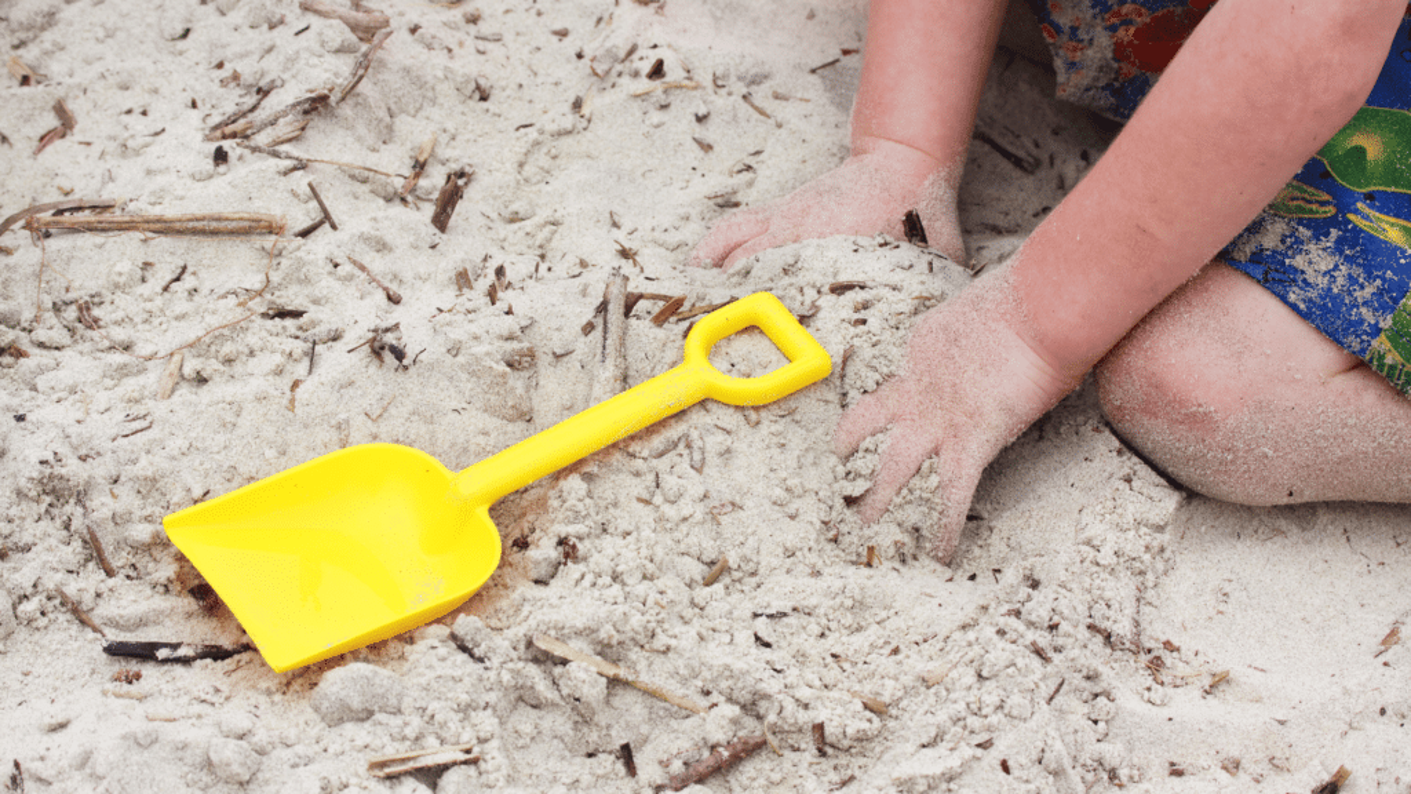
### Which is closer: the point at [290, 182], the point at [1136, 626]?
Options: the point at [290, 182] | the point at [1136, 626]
the point at [1136, 626]

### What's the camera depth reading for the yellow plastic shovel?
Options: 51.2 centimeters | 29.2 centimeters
51.2 centimeters

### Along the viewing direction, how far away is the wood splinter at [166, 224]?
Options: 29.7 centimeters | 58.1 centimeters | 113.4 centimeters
58.1 centimeters

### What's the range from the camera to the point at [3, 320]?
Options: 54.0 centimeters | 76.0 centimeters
54.0 centimeters

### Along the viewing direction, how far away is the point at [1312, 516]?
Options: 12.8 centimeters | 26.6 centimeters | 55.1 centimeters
55.1 centimeters

